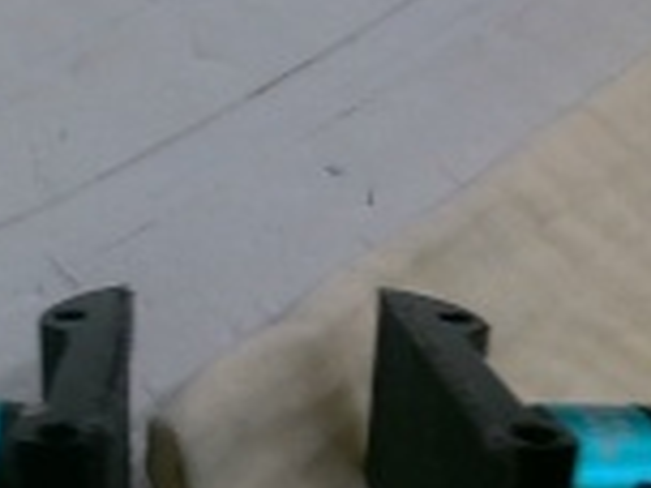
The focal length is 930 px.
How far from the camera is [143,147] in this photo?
0.135 meters

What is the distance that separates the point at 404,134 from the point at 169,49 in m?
0.039

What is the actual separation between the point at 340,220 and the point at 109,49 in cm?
4.7

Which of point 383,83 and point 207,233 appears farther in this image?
point 383,83

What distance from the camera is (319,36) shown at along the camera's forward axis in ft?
0.518

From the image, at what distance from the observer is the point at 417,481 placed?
0.085 m

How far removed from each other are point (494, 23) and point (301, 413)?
9.6cm

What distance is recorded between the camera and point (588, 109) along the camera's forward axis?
0.161 metres

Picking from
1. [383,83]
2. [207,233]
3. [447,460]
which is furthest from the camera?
[383,83]

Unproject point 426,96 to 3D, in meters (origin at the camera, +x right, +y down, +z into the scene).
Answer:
(0.015, -0.023, 0.155)

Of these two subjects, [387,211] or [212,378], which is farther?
[387,211]

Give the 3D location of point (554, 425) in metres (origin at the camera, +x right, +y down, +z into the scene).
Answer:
(0.017, 0.014, 0.074)

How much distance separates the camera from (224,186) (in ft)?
0.440

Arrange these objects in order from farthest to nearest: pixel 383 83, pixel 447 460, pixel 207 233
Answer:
pixel 383 83, pixel 207 233, pixel 447 460

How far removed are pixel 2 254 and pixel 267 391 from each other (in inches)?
1.78

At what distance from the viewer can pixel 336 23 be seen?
16.1cm

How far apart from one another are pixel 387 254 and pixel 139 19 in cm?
5.8

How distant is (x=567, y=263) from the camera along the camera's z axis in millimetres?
140

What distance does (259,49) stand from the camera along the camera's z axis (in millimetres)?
153

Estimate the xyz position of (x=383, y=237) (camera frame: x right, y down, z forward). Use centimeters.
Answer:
(0.8, -0.1, 13.5)

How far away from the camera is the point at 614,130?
159mm
